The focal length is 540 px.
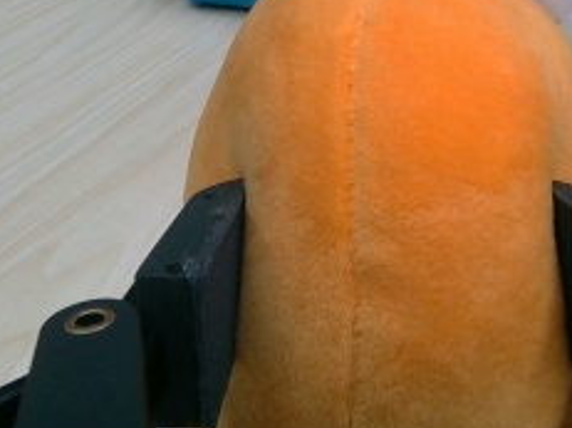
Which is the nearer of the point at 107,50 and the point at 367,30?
the point at 367,30

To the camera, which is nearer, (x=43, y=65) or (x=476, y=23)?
(x=476, y=23)

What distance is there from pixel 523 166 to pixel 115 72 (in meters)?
0.252

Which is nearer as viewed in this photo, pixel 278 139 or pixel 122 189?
pixel 278 139

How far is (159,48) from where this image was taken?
0.302 meters

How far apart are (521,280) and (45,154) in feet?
0.736

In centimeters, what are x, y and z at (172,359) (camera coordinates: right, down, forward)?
(-1.4, 1.8, 7.0)

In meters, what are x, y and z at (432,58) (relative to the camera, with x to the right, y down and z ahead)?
(0.023, -0.024, 0.081)

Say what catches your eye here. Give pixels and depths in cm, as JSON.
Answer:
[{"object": "plush", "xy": [402, 194], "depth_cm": 7.4}]

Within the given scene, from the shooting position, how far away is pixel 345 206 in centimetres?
7.5

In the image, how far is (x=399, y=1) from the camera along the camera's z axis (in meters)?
0.085

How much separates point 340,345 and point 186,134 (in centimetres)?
19.4

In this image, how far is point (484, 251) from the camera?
0.238ft

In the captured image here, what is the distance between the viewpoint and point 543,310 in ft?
0.243

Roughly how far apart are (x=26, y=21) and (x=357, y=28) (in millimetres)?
307

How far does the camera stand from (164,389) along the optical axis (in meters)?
0.071

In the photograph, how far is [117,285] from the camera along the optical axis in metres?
0.196

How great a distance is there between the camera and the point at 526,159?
0.264 ft
